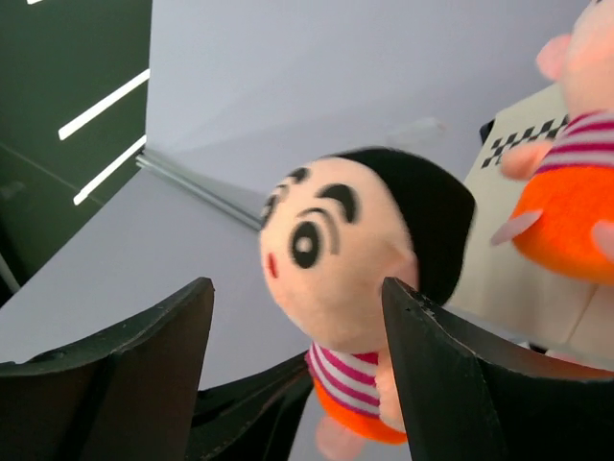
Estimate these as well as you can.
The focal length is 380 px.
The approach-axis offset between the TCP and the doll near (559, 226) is 0.03 m.
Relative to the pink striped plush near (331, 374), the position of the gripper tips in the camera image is higher.
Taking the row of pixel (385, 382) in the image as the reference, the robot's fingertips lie above it.
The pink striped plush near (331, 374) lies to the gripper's right.
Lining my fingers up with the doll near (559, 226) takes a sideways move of 0.12 m right.
